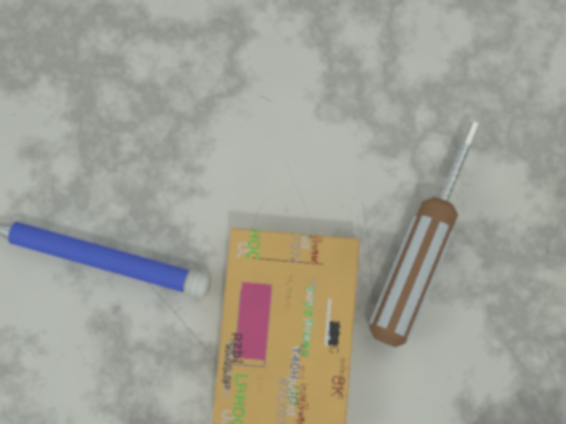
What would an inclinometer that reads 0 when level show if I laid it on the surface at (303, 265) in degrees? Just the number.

0

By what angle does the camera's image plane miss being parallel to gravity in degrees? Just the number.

80

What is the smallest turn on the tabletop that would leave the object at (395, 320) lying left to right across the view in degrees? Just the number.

67

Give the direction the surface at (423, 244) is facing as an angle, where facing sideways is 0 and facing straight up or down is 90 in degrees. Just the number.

82

